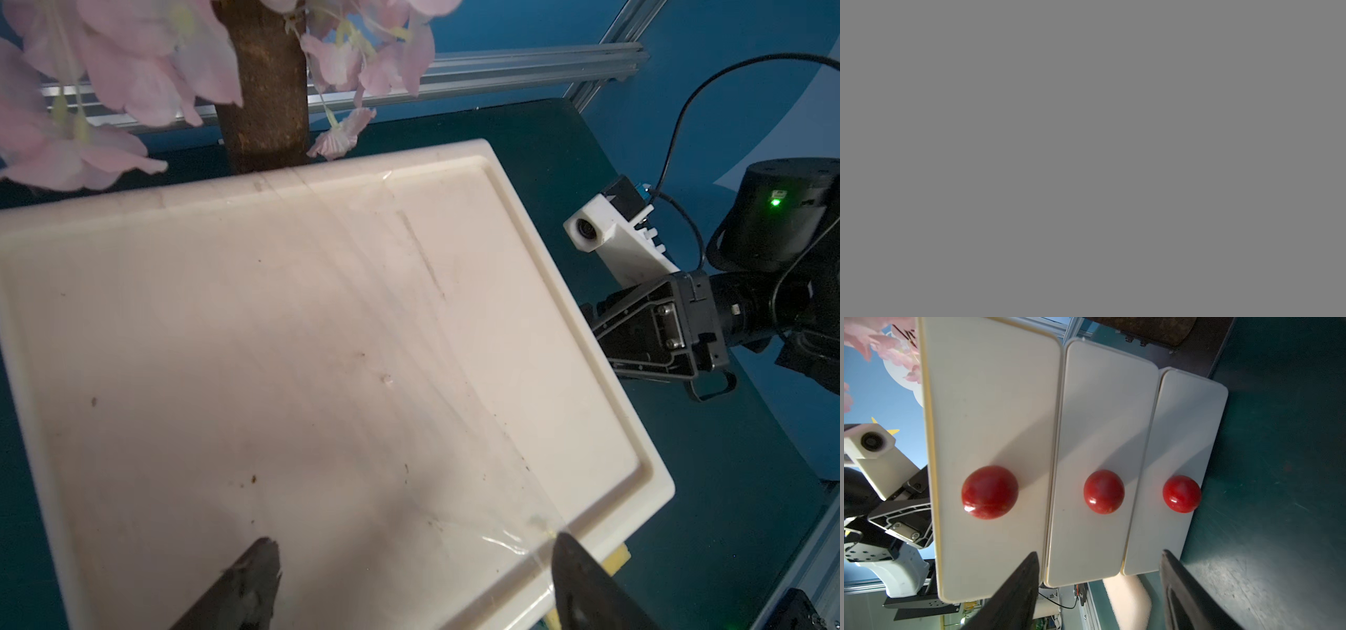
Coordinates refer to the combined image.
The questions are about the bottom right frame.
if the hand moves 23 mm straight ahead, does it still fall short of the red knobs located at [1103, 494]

Yes

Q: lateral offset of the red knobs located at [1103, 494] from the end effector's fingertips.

Right 5 mm

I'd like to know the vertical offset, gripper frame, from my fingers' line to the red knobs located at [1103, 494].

Up 15 mm

